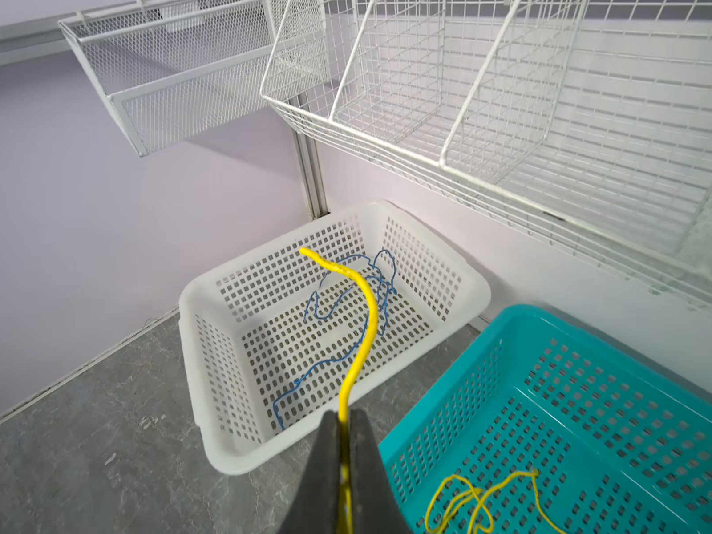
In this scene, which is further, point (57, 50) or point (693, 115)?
point (57, 50)

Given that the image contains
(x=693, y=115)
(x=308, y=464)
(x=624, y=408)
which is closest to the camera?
(x=308, y=464)

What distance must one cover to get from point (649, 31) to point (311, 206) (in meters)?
0.572

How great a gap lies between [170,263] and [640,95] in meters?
0.640

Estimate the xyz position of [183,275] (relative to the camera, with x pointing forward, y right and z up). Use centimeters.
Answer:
(56.5, -33.5, -1.4)

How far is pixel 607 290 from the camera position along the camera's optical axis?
32.0 centimetres

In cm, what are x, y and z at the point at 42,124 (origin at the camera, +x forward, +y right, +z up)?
(34.5, -38.7, 16.4)

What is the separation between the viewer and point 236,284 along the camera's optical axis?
0.452 m

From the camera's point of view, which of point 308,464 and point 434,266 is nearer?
point 308,464

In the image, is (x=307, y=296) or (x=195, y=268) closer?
(x=307, y=296)

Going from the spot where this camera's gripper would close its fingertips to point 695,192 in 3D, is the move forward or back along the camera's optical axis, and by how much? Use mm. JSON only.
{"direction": "forward", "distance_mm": 125}

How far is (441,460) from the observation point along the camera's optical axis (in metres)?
0.337

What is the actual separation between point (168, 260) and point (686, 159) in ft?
2.157

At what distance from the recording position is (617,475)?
0.323m

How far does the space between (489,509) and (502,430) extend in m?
0.076

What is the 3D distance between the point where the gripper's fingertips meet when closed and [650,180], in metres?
0.289

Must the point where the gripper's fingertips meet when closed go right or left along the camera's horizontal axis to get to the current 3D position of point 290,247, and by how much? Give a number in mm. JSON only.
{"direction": "left", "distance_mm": 99}

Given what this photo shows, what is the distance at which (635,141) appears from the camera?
233 mm

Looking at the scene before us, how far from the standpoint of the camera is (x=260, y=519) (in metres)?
0.326

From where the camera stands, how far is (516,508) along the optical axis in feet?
1.031

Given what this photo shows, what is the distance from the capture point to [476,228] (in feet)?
1.326

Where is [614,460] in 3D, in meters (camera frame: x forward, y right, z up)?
(0.327, 0.264, -0.185)

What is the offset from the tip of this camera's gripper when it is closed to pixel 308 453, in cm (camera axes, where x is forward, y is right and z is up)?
(26.6, -5.2, -16.0)

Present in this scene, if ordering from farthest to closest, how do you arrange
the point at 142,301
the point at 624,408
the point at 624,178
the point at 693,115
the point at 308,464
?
the point at 142,301, the point at 624,408, the point at 624,178, the point at 693,115, the point at 308,464

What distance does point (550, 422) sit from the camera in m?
0.359

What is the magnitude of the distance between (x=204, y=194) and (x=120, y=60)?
8.26 inches

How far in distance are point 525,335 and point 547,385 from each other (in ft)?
0.198
